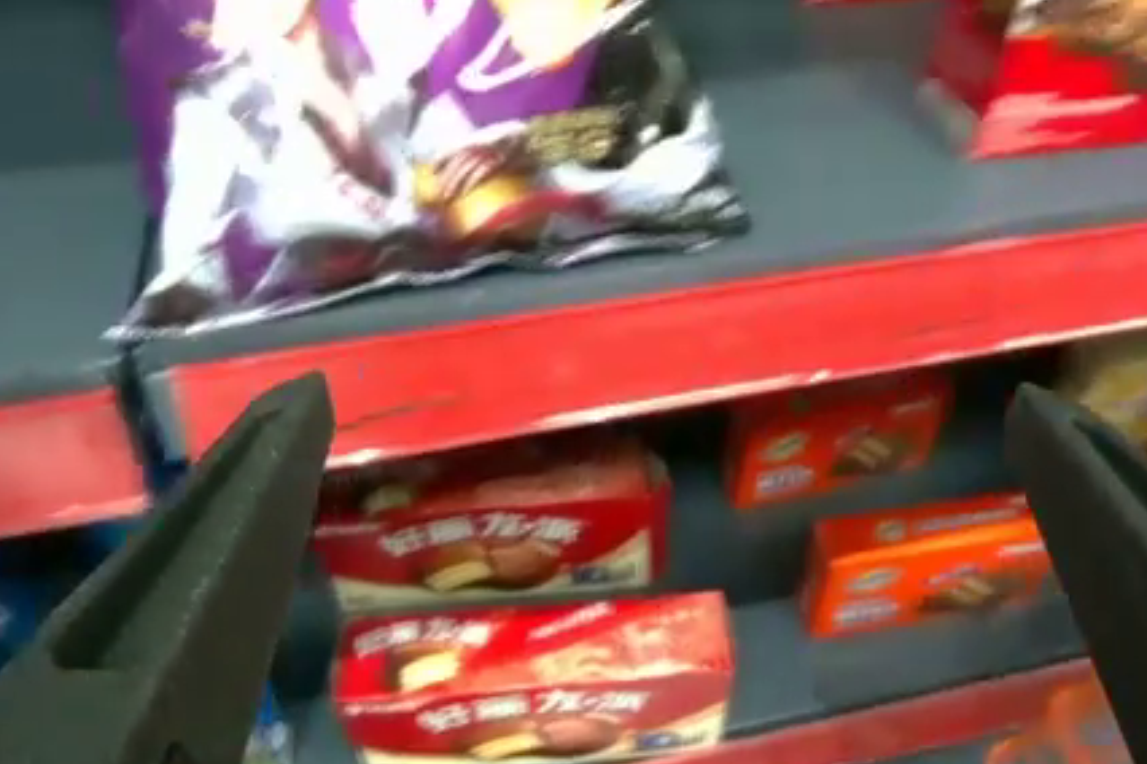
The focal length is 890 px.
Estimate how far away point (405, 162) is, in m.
0.255
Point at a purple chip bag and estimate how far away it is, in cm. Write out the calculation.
Pixel: (380, 160)
Edges: (141, 143), (717, 143)
Span in pixels = 717 - 141 = 576 px
Actual span ≈ 17.4 cm
Depth = focal length × actual span / span in pixels = 890 × 17.4 / 576 = 26.9 cm
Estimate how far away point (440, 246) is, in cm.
27.5
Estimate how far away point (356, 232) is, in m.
0.263
